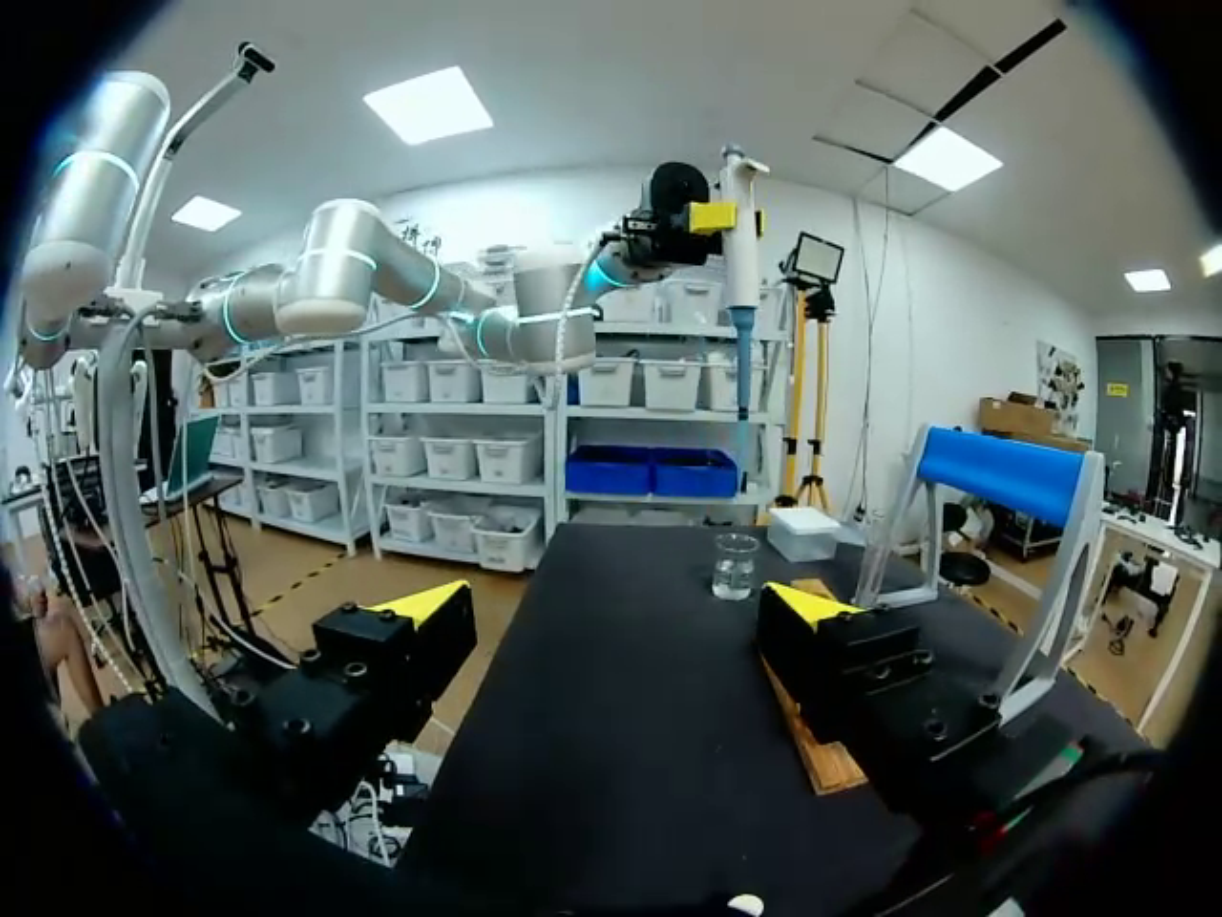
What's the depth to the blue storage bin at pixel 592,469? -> 1939 millimetres, roughly.
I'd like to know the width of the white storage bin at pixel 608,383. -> It measures about 246 millimetres.
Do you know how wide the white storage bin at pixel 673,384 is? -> My estimate is 243 millimetres.
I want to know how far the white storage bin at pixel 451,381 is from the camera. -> About 2034 millimetres.
